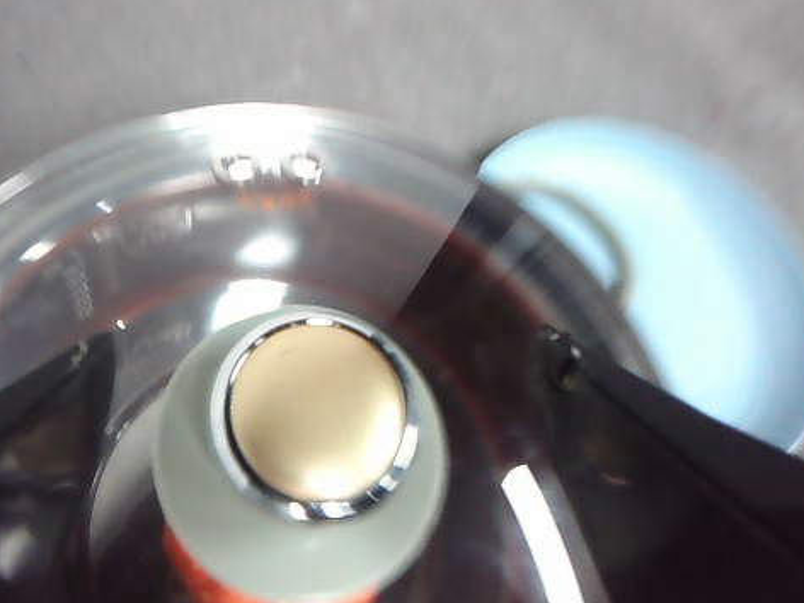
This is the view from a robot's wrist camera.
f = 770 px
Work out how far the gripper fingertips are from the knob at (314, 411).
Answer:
1.9 in
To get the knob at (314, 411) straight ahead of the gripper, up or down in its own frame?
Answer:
down
